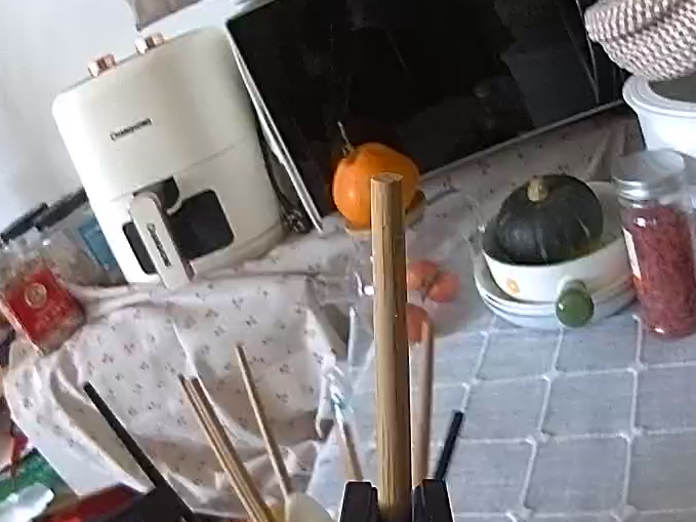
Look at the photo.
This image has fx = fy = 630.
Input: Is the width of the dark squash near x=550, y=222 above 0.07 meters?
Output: yes
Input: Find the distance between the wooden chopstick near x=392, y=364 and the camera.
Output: It's roughly 0.122 meters from the lens.
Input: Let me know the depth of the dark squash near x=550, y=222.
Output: 0.526 meters.
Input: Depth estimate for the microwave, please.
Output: The microwave sits about 0.587 meters away.
